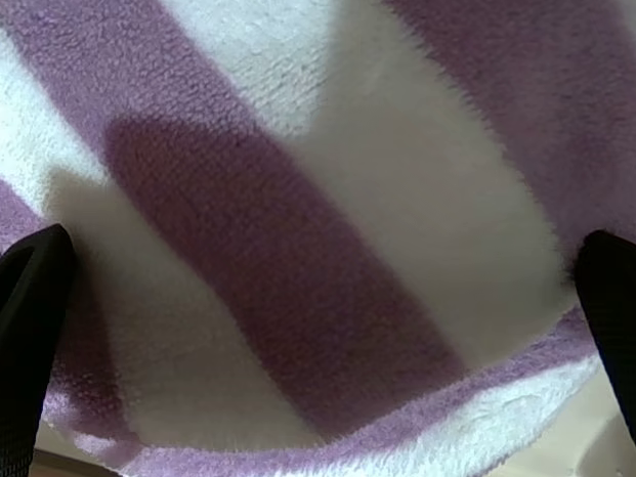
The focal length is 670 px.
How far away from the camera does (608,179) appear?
11.6 cm

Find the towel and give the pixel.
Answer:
[324,216]

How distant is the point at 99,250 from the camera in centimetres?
12.3

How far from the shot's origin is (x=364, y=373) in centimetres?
13.2

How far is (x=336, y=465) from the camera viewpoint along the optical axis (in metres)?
0.141

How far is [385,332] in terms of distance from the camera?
0.417 feet

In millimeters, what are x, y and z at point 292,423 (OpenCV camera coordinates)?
(-6, 38, 136)

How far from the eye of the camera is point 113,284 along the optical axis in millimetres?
125

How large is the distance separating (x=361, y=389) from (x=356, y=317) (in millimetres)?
17

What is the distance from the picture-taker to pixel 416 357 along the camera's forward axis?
0.427 feet

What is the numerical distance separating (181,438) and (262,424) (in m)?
0.017

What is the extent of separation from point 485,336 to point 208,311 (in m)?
0.053

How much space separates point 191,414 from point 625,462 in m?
0.165

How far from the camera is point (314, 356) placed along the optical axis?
130 mm

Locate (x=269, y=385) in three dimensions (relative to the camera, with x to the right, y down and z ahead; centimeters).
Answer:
(-1.0, 3.0, 13.3)
